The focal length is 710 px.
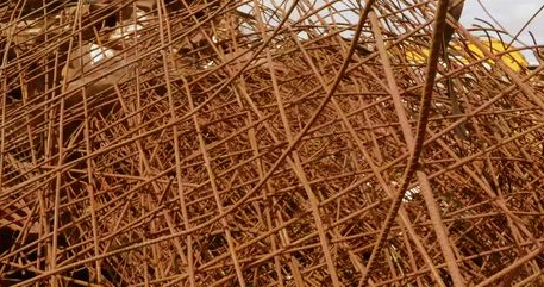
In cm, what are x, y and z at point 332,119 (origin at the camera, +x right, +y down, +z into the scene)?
(14, -5, 166)

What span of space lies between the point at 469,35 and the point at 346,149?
410 millimetres

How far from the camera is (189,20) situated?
1940 mm

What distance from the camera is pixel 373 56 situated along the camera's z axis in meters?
1.66

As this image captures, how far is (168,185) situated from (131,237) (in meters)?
0.45

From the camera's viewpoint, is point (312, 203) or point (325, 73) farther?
point (325, 73)

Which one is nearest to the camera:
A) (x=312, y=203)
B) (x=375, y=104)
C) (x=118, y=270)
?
(x=312, y=203)

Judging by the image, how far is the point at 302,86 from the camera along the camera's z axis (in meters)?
2.04

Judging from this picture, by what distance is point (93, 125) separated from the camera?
1929 millimetres

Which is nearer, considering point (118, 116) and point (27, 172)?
point (27, 172)

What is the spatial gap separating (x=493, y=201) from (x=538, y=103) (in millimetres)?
264

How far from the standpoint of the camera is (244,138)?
1.79 metres

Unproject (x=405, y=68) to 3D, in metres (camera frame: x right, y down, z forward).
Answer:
(0.36, -0.20, 1.94)

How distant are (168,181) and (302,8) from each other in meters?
0.76

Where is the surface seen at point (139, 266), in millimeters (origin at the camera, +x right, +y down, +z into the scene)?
(-352, 327, 1869)

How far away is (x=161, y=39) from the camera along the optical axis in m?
1.68

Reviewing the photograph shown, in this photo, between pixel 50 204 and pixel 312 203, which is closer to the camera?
pixel 312 203

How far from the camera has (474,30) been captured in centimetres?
203

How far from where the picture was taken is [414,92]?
1.83m

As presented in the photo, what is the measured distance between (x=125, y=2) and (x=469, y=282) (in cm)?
109

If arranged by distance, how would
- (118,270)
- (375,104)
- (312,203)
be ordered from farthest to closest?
(118,270) > (375,104) > (312,203)

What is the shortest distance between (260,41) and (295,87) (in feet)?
1.22

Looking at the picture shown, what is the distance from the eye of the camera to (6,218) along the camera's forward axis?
2.00 metres
